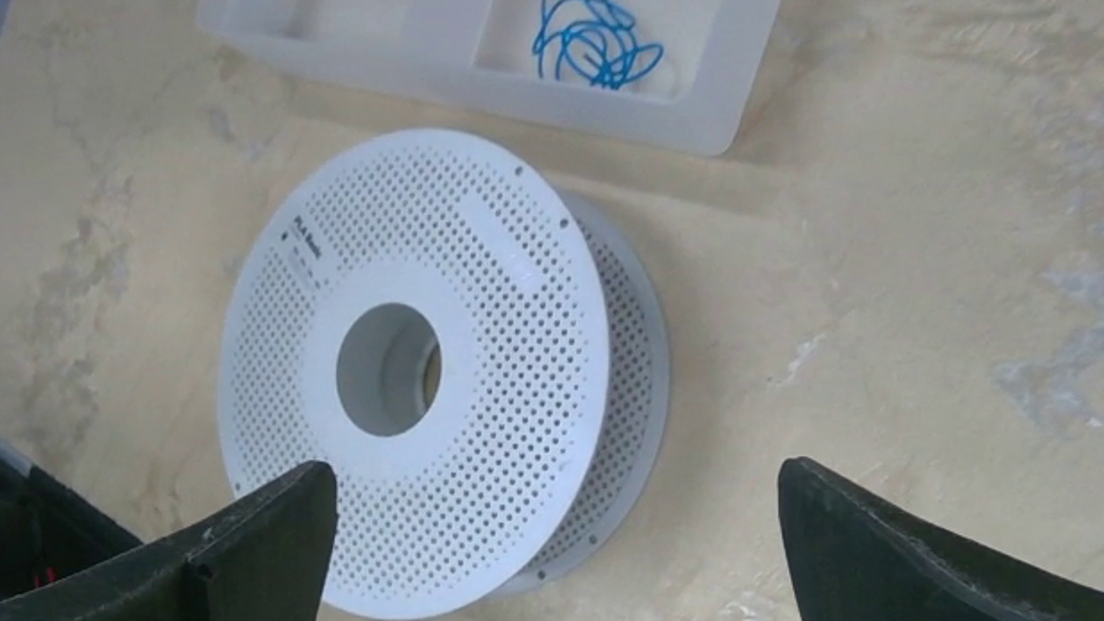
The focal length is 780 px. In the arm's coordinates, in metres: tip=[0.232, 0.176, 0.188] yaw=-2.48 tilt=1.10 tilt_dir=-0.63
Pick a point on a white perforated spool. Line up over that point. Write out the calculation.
White perforated spool: pixel (636, 323)
Going straight down, the gripper lands at: (773, 487)
Offset right in the image ≈ -0.056 m
Offset up in the image ≈ 0.071 m
Image right, in the arm's axes = (cos(yaw), sin(yaw)) = (cos(-2.48), sin(-2.48)) = (-0.789, -0.614)
Image up, in the arm's axes = (-sin(yaw), cos(yaw)) = (0.614, -0.789)
Move = offset right × image right + offset up × image up = -0.056 × (-0.789, -0.614) + 0.071 × (0.614, -0.789) = (0.088, -0.022) m
Goal = tip + move = (0.232, 0.176) + (0.088, -0.022) = (0.320, 0.154) m
Length of the move = √(0.088² + (-0.022)²) = 0.091 m
Lined up before the move (within 0.02 m)? 0.091 ≥ 0.02, so no
